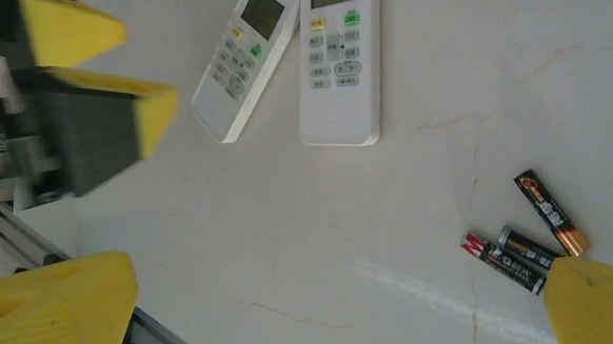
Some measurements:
<question>If a background remover erased everything farther away than the nearer of the orange-gold battery at (574, 242) and the white remote control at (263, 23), would the orange-gold battery at (574, 242) be erased?</question>
<answer>no</answer>
<question>Would a robot be mistaken if it reported that the orange-gold battery at (574, 242) appears right of the white remote control in the camera image?</question>
<answer>no</answer>
<question>Suppose the white remote control stays put and the orange-gold battery at (574, 242) gets nudged toward it. Seen from the camera, does the orange-gold battery at (574, 242) slide right or left?</question>
<answer>left</answer>
<question>If a level laser beam moves downward across the image from its top, which of the orange-gold battery at (574, 242) or the white remote control does it cross first?</question>
<answer>the white remote control</answer>
<question>If the orange-gold battery at (574, 242) were put where the white remote control is and the white remote control where the orange-gold battery at (574, 242) is, would the white remote control be moving away from the camera?</question>
<answer>no</answer>
